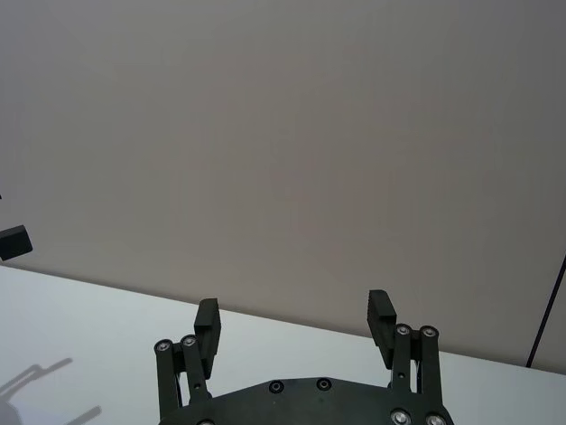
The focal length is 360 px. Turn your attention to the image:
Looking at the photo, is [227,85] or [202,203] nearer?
[227,85]

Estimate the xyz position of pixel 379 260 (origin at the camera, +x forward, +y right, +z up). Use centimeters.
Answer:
(40.9, 11.1, -5.6)

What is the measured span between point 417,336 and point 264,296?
353mm

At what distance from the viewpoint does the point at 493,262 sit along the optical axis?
369 millimetres

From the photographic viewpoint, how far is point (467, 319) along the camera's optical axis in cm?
40.8

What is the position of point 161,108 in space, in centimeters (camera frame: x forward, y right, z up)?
(40.4, -13.9, 11.9)

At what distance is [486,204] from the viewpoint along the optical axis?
347 mm

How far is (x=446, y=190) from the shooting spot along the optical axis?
0.353 m

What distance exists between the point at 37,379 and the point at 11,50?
383mm

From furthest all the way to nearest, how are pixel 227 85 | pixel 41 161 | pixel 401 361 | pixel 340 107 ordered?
pixel 41 161, pixel 227 85, pixel 340 107, pixel 401 361

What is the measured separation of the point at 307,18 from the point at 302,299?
1.058 ft

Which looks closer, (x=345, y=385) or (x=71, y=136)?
(x=345, y=385)

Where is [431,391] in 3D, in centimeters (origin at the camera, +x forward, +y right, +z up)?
(11.6, 4.9, -5.9)

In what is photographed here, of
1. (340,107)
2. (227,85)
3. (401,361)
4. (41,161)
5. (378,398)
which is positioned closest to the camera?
(378,398)

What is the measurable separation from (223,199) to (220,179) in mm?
26

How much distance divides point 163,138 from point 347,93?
220 mm

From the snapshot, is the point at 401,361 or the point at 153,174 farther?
the point at 153,174

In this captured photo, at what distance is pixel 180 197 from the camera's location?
1.475 ft

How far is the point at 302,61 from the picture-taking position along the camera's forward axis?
0.341 meters

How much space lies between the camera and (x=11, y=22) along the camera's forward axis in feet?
1.350

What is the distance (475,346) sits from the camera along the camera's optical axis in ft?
1.378

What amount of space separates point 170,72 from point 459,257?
1.211ft

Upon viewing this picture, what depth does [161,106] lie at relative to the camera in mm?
403
